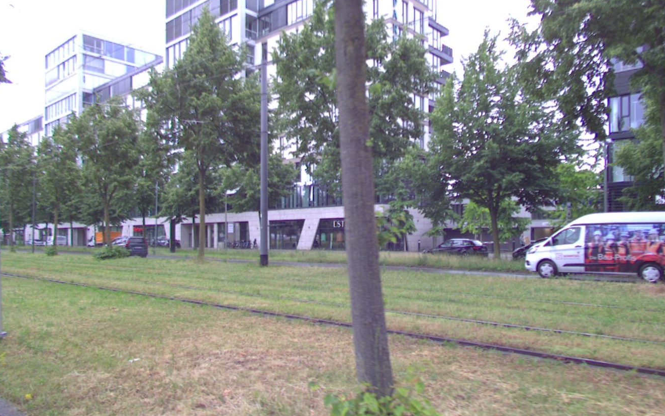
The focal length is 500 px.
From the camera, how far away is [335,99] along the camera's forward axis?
314 centimetres

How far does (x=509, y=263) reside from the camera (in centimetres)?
2297

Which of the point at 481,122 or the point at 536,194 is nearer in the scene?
the point at 481,122

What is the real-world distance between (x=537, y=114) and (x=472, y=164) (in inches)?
180

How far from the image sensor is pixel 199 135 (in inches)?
905

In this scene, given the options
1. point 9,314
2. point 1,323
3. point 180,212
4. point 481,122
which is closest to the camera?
point 1,323

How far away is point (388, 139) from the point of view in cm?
1703

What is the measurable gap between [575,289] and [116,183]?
26254 millimetres

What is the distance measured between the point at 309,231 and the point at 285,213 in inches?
178

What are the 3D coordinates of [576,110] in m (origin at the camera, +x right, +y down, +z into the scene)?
(6.55, -2.54, 13.39)

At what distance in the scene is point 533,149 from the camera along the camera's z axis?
23996 mm

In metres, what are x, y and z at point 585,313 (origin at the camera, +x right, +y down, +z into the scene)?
(4.23, 1.70, 8.20)

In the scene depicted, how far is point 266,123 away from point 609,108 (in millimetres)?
13356

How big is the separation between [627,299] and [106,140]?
2821 cm

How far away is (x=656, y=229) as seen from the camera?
617 inches

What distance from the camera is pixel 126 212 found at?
2031 inches

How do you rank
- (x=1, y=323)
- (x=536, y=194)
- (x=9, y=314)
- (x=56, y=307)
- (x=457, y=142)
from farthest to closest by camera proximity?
(x=457, y=142) → (x=536, y=194) → (x=56, y=307) → (x=9, y=314) → (x=1, y=323)

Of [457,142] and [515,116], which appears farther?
[457,142]

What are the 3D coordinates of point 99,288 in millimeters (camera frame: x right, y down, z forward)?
(-6102, 2068, 13390)

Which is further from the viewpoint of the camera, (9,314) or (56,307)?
(56,307)

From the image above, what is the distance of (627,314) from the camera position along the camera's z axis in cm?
807

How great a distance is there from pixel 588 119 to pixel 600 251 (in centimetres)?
522

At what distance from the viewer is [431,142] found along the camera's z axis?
92.5ft
